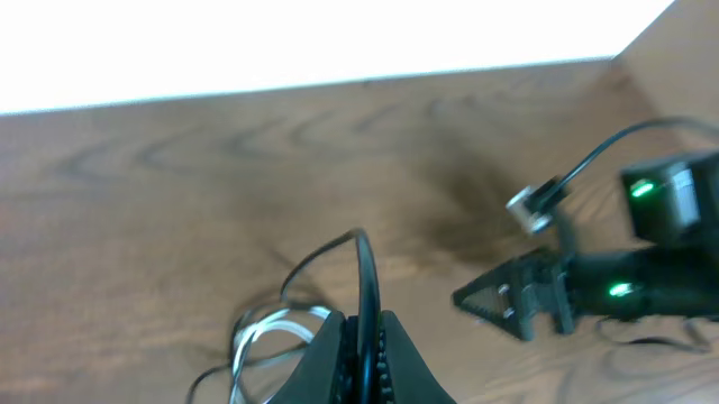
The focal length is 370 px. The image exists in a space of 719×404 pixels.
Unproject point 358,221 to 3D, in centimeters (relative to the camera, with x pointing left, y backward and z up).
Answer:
(0.5, -51.0, -2.7)

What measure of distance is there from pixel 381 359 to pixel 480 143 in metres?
0.61

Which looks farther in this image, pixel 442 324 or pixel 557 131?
pixel 557 131

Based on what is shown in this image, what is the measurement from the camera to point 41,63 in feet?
1.41

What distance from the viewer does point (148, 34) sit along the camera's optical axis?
44.1cm

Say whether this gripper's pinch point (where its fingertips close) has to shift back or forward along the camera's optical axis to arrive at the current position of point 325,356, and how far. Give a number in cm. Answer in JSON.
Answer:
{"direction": "back", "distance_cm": 2.6}

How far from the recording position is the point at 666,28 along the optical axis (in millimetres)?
760

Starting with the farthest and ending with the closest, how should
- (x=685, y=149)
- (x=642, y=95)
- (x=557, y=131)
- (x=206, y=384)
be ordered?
1. (x=642, y=95)
2. (x=685, y=149)
3. (x=557, y=131)
4. (x=206, y=384)

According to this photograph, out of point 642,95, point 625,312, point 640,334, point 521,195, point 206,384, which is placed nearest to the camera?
point 625,312

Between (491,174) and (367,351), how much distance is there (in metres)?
0.57

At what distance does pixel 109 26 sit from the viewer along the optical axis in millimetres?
417

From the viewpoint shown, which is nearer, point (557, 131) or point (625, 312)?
point (625, 312)

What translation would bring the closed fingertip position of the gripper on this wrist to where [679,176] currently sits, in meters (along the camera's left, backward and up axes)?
(-0.224, -0.159, 0.052)

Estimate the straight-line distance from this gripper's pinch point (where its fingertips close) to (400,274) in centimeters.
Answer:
40.1

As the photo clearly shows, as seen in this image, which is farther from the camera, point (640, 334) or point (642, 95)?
point (642, 95)

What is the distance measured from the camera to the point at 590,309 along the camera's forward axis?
31.0cm

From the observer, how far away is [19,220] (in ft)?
1.36

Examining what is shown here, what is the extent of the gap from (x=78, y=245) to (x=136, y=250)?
0.06 metres

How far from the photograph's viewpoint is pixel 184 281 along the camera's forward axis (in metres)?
0.42

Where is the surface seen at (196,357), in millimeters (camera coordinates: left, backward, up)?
(180, -393, -168)

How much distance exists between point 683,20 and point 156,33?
3.146ft

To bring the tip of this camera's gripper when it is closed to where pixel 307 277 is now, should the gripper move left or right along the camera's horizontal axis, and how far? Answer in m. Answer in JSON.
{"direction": "left", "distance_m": 0.068}

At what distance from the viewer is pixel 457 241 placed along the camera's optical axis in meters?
0.53

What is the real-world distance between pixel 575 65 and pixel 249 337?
84.6 cm

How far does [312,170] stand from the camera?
531mm

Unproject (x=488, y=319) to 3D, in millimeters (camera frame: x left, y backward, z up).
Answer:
(-115, -332, -107)

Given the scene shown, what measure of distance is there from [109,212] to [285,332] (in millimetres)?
260
